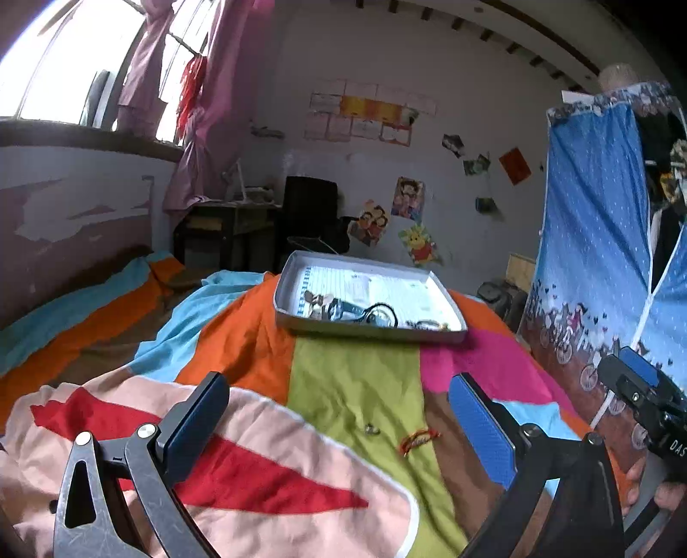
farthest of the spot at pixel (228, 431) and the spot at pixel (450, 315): the spot at pixel (450, 315)
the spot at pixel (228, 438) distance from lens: 252 mm
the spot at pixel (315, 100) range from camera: 1881 mm
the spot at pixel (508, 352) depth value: 471 mm
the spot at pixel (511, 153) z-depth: 1933 mm
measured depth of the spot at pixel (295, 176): 1982 mm
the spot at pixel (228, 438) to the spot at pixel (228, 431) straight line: 10 mm
